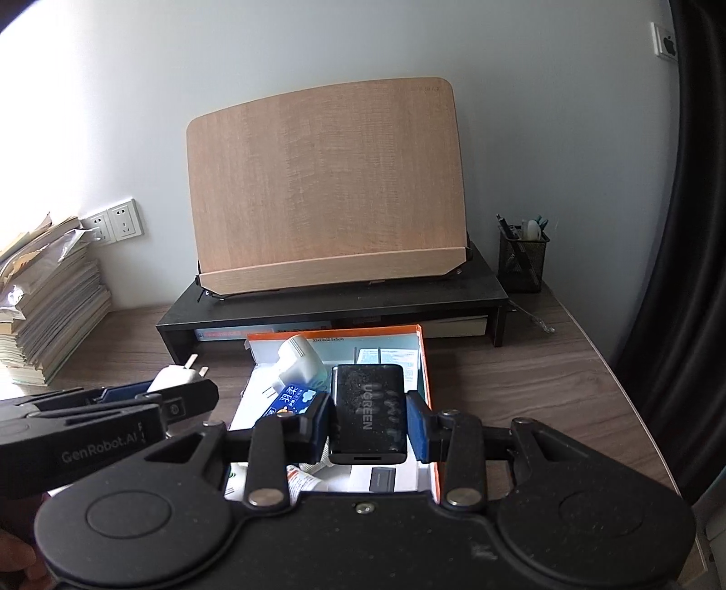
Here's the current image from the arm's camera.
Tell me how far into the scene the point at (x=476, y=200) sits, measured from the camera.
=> It's about 53.0 centimeters away.
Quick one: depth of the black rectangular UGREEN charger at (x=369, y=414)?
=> About 12.8 centimeters.
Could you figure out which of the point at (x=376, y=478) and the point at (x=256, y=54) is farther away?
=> The point at (x=256, y=54).
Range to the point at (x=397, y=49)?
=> It's 40.1 centimeters away.
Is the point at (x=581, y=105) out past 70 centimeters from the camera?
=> no
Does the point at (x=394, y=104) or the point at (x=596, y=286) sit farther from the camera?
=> The point at (x=596, y=286) sits farther back.
